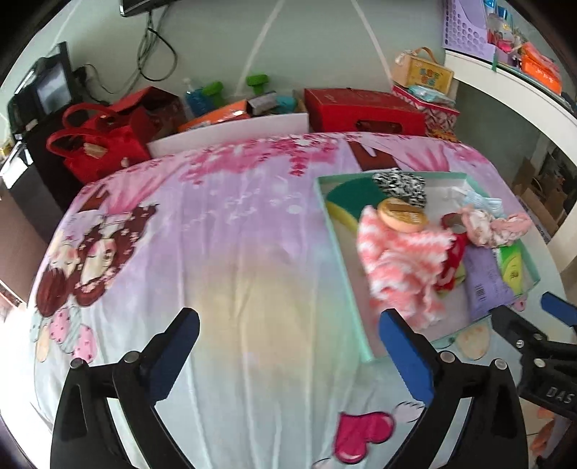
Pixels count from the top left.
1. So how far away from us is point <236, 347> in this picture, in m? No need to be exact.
It's roughly 0.18 m from the lens.
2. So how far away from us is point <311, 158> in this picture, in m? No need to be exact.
It's roughly 0.37 m from the lens.
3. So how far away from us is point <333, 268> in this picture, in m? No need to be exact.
It's roughly 0.23 m from the lens.
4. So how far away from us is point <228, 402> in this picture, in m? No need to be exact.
It's roughly 0.15 m from the lens.
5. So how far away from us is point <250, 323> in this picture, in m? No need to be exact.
It's roughly 0.20 m from the lens.
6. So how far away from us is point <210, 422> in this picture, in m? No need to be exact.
It's roughly 0.14 m from the lens.
